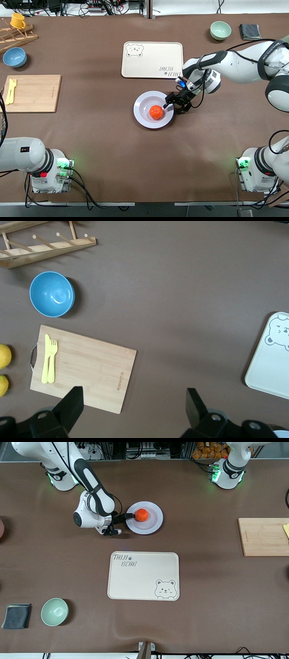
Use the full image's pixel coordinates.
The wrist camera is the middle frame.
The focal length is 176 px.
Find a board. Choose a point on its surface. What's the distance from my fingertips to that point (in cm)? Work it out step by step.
Where the fingertips would meet: pixel (135, 397), depth ~ 16.4 cm
Board: pixel (83, 374), depth ~ 59.5 cm
Ahead = object depth - fingertip depth = 59.5 - 16.4 = 43.1 cm
Right of the fingertips ~ -20.1 cm
Down from the fingertips ~ 8.3 cm
Straight-line distance = sqrt(ahead**2 + right**2 + down**2) = sqrt(43.1**2 + (-20.1)**2 + 8.3**2) = 48.3 cm
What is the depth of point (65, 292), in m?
0.554
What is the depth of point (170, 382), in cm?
60.2
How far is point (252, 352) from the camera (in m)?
0.576
